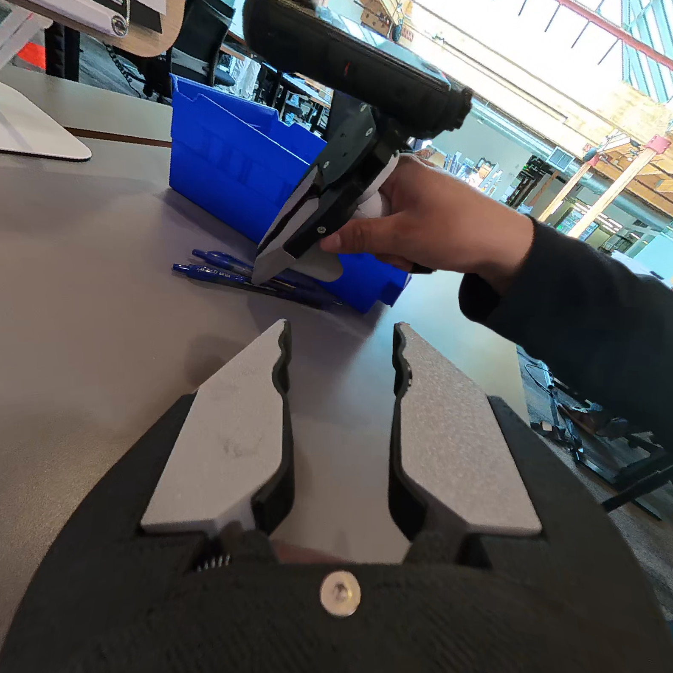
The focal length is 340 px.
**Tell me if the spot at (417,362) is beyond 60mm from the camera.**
yes

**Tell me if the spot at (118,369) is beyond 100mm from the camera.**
yes

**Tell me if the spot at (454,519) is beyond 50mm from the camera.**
yes

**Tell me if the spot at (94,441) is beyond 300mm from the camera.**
no

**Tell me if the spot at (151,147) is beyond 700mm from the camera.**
no

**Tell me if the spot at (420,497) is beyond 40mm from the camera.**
yes

